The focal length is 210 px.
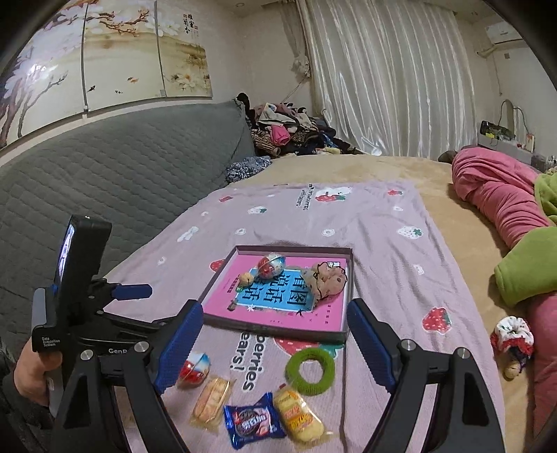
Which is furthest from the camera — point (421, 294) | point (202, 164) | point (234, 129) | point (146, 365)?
point (234, 129)

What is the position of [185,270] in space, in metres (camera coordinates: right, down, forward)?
(-0.253, 0.074, 0.556)

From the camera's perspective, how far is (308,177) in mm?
1086

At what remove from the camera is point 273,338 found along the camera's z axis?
13.92 inches

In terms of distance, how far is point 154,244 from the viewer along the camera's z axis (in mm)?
698

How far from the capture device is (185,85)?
116.2 centimetres

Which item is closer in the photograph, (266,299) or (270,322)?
(270,322)

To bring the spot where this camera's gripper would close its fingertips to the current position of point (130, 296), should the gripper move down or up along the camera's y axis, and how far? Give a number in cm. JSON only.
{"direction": "down", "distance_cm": 2.9}

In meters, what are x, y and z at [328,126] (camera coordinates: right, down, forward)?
(0.595, -1.353, 2.153)

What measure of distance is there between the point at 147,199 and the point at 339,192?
2.701 feet

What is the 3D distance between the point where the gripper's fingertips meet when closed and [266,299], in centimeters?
31.4

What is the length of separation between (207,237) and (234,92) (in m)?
1.958

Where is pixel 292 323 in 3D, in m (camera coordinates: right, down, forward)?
(0.030, 0.145, 0.370)

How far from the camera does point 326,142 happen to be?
1846 mm

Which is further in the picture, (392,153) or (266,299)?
(392,153)

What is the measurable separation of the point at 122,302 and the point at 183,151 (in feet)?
2.840

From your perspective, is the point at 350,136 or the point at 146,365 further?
the point at 350,136

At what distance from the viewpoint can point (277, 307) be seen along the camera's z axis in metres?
0.410

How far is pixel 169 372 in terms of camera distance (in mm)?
70

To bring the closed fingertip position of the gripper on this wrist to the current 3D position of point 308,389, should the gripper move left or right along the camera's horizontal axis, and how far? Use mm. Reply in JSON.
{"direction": "right", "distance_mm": 42}

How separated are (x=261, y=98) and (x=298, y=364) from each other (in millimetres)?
2880

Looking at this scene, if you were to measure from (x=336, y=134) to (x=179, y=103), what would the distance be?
172.4 cm

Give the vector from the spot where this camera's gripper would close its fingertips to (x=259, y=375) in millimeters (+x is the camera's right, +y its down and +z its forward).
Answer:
(-28, 169, 159)

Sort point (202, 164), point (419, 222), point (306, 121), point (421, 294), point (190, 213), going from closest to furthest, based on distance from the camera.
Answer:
point (421, 294) < point (419, 222) < point (190, 213) < point (202, 164) < point (306, 121)

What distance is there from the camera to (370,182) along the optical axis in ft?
2.919

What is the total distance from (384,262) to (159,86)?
1.553m

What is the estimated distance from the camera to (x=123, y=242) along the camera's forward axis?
2.261 ft
